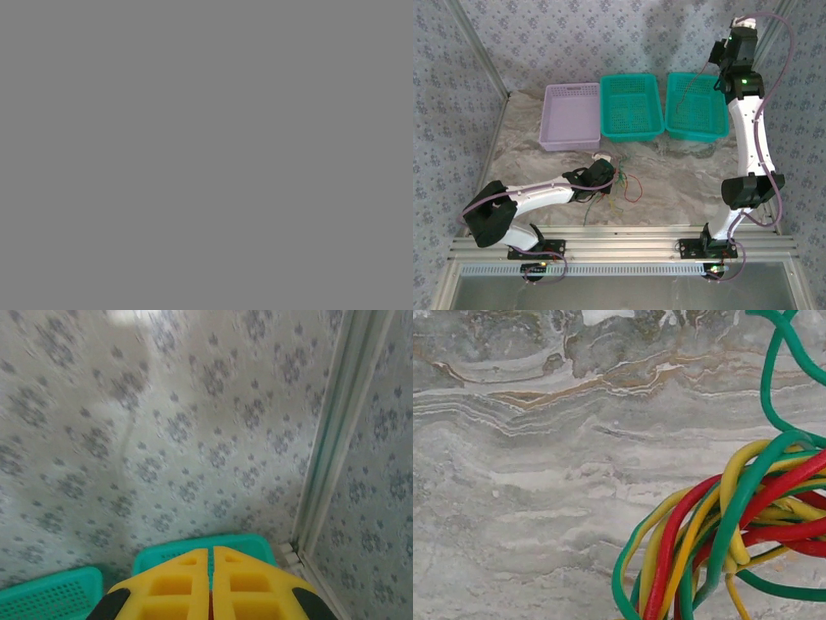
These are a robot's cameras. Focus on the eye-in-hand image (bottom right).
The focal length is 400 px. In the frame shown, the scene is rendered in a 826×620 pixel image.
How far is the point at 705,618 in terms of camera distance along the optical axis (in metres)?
0.142

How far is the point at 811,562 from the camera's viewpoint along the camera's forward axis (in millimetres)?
149

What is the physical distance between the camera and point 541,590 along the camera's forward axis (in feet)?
0.468

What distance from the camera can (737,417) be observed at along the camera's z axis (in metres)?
0.163

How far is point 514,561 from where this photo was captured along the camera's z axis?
145 mm

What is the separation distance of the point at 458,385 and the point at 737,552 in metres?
0.129

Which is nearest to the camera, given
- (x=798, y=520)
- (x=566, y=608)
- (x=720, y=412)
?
(x=798, y=520)

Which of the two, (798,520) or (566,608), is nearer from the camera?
(798,520)

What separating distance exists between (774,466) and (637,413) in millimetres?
88

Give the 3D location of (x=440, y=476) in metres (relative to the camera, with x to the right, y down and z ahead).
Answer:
(-0.066, 0.005, 0.152)

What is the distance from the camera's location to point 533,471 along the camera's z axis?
0.505 feet

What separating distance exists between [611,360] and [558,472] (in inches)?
2.01

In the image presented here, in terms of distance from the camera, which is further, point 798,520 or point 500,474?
point 500,474

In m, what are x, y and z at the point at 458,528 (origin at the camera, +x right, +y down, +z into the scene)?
(-0.058, 0.023, 0.147)

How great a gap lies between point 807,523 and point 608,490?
8.9cm

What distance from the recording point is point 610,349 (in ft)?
0.552

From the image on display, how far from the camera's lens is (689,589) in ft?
0.278

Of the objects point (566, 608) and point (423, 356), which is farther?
point (423, 356)

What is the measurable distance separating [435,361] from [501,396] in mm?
29

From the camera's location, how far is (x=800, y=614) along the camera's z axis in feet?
0.470

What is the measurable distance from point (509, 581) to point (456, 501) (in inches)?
1.40

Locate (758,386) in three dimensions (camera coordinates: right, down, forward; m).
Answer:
(0.058, -0.032, 0.167)

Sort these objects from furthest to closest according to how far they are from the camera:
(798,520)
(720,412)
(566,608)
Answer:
(720,412) > (566,608) > (798,520)
